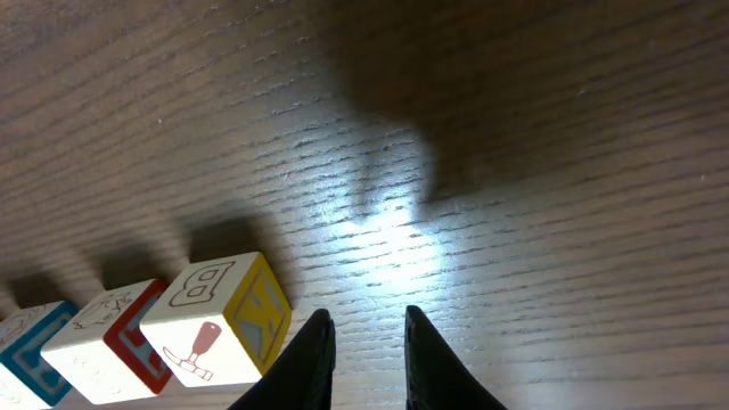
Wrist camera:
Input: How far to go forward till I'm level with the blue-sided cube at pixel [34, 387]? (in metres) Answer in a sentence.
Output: The forward distance from the fingertips along the tool axis to the blue-sided cube at pixel [34, 387] is 0.02 m.
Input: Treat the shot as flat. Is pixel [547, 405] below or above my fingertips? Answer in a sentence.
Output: Pixel [547, 405] appears below the fingertips in the shot.
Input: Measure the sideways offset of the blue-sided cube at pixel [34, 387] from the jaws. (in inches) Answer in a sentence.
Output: With respect to the gripper tips, the lateral displacement of the blue-sided cube at pixel [34, 387] is 5 in to the left.
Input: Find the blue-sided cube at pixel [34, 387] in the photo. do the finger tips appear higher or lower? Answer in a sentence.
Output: The finger tips are higher in the photo.
